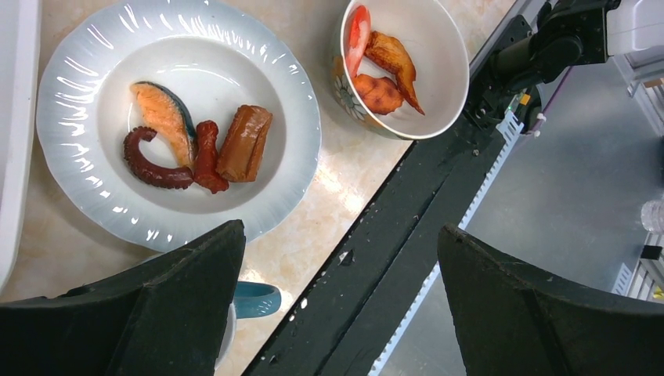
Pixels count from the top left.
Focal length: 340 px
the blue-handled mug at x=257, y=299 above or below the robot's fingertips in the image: below
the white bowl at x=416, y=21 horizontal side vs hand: right
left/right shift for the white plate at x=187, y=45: left by 13 centimetres
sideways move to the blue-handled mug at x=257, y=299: left by 6 centimetres
